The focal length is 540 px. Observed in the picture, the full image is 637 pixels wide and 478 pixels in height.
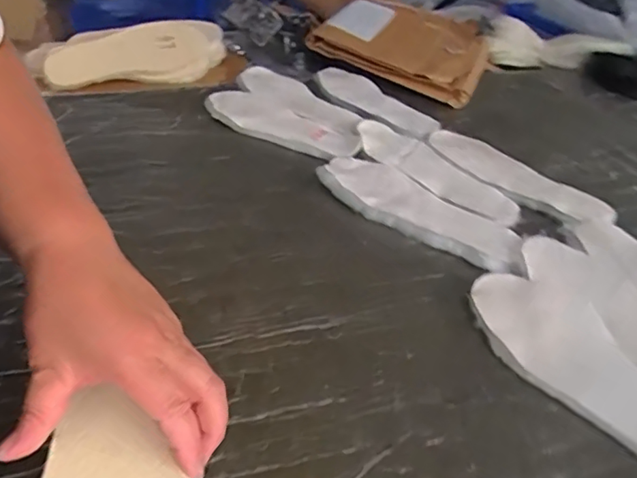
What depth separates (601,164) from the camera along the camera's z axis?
783 millimetres

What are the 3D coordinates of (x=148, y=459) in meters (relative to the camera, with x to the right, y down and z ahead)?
(-0.097, 0.127, 0.312)

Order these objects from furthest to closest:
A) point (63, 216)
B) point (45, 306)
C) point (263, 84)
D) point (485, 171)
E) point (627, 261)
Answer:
point (263, 84)
point (485, 171)
point (627, 261)
point (63, 216)
point (45, 306)

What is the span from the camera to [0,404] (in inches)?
15.04

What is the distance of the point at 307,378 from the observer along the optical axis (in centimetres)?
43.1

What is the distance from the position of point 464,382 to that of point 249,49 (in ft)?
2.935

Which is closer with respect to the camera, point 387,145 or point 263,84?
point 387,145

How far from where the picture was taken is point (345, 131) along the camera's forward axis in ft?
2.495

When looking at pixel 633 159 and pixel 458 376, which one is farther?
pixel 633 159

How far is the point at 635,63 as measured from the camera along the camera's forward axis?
41.51 inches

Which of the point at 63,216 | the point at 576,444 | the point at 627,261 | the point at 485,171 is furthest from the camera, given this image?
the point at 485,171

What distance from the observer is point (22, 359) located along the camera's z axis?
41.6 cm

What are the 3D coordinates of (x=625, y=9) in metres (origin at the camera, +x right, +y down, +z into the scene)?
(0.701, -0.523, 1.216)

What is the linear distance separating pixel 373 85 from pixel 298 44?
0.523ft

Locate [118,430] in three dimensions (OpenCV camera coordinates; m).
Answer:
(-0.119, 0.114, 0.324)

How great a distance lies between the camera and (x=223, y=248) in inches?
22.10

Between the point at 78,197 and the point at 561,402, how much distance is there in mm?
389

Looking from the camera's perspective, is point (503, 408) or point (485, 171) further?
point (485, 171)

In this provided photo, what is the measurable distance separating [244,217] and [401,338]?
0.782 ft

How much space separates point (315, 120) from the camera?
31.14 inches

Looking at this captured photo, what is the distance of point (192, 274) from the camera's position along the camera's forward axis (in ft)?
1.704

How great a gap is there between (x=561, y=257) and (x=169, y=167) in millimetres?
477

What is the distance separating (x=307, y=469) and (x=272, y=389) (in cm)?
7.1
